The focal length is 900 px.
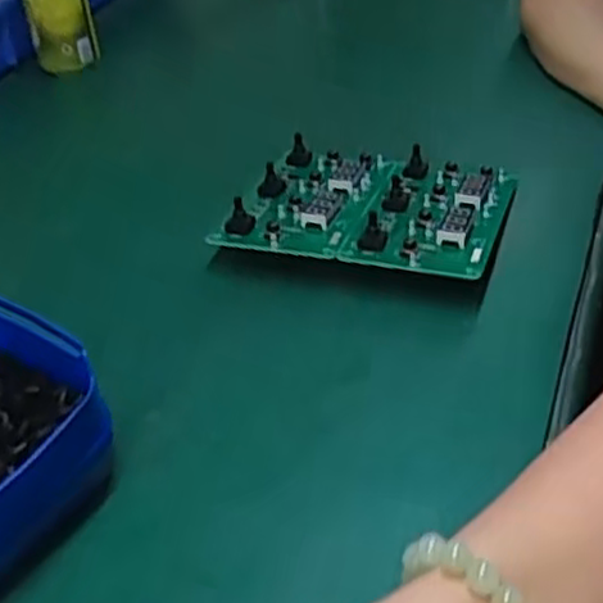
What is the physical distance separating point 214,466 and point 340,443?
0.074 metres

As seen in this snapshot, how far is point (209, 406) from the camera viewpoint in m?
0.564

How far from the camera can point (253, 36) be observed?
1302mm

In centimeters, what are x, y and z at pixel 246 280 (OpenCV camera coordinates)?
(-3.9, -1.5, 64.2)

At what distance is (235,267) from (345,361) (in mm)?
119

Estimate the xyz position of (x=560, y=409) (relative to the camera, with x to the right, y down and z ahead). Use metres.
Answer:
(0.159, 0.067, 0.549)

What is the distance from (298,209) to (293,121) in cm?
68.8

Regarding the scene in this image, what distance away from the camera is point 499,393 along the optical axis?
0.558 meters

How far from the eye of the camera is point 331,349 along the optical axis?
1.947 ft

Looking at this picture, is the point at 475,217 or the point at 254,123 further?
the point at 254,123

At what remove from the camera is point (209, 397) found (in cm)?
57.0

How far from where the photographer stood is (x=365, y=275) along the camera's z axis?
61.3cm

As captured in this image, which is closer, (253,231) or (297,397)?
(297,397)

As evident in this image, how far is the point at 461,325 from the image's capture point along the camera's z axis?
0.597 metres

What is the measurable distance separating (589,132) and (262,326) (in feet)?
1.178

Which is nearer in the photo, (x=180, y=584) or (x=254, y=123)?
(x=180, y=584)

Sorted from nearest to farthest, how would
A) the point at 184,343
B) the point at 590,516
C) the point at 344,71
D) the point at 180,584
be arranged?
the point at 590,516, the point at 180,584, the point at 184,343, the point at 344,71

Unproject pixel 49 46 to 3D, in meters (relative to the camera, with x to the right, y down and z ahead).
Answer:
(-0.270, -0.273, 0.962)

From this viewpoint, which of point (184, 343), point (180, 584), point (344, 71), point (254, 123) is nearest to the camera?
point (180, 584)

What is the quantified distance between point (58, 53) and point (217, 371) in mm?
524

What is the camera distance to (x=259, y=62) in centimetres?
128.7

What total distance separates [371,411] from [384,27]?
710 millimetres

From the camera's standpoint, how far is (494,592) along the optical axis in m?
0.321
